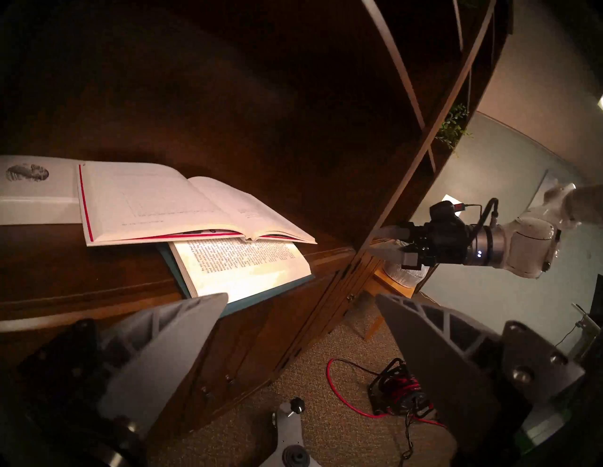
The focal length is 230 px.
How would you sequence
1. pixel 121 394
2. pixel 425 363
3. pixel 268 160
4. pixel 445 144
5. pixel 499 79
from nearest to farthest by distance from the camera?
pixel 121 394, pixel 425 363, pixel 268 160, pixel 445 144, pixel 499 79

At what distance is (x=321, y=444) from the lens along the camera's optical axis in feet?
2.69

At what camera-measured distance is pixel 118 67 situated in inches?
11.08

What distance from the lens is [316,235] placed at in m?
0.63

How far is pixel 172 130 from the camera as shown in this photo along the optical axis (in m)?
0.41

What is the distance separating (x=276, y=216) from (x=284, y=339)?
410 millimetres

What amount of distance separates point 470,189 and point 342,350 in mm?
2619

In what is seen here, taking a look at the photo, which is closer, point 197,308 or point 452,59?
point 197,308

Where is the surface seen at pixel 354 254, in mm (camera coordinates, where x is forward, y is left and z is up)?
(706, -167, -62)

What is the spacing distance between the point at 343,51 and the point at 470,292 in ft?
10.93

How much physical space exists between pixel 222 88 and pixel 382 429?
58.94 inches

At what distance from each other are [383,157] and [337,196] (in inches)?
7.36

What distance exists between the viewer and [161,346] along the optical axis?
6.6 cm

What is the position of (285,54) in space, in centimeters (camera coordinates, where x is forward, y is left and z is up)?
(47.2, 3.5, 41.0)

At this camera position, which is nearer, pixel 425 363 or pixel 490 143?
pixel 425 363

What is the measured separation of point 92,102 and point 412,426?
1.77 meters

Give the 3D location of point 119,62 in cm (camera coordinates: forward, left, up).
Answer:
(27.7, 28.5, 27.1)

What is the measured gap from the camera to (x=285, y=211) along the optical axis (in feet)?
2.25

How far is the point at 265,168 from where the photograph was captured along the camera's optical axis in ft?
2.12

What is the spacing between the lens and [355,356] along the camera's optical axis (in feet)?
4.55

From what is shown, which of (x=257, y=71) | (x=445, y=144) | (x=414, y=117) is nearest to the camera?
(x=257, y=71)

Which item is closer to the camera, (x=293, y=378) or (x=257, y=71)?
(x=257, y=71)

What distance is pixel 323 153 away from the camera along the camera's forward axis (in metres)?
0.78
